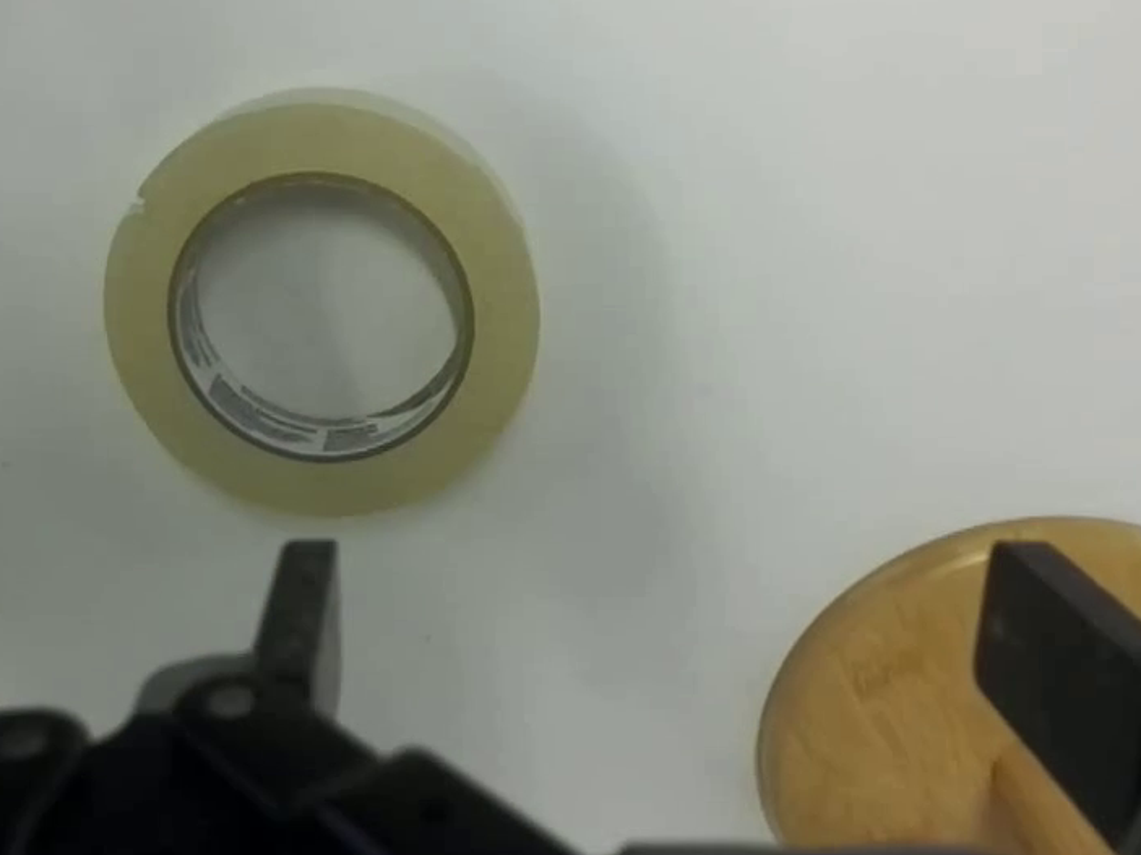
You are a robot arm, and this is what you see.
> 7 cm of clearance, enough for the tape at pixel 505,313?
A) Yes B) No
B)
> Depth estimate for the tape at pixel 505,313, please.
A) 31.6 cm B) 9.5 cm C) 14.2 cm D) 21.2 cm
A)
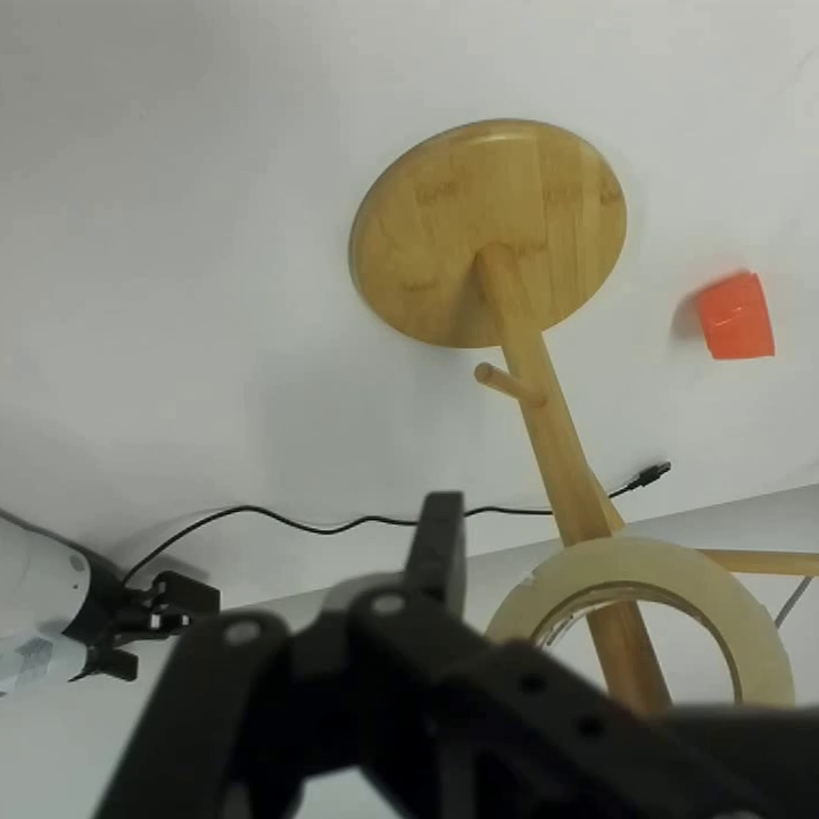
> 3 cm of clearance, enough for the orange-red cup at pixel 736,315?
A) No B) Yes
A)
> Depth estimate for the orange-red cup at pixel 736,315, please.
A) 56.0 cm B) 38.3 cm
A)
